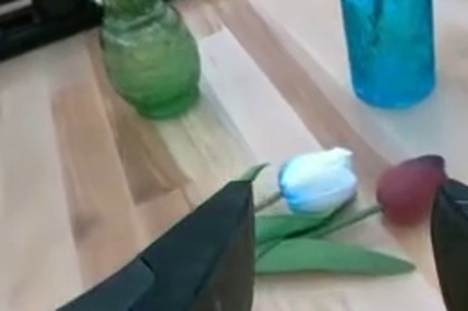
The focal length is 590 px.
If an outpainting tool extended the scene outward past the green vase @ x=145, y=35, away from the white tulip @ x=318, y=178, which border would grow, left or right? left
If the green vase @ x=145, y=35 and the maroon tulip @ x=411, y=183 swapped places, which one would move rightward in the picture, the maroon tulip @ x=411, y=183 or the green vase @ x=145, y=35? the green vase
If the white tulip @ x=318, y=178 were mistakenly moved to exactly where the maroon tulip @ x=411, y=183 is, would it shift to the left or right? right
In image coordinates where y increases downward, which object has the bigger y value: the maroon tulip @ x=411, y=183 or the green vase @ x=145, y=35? the maroon tulip
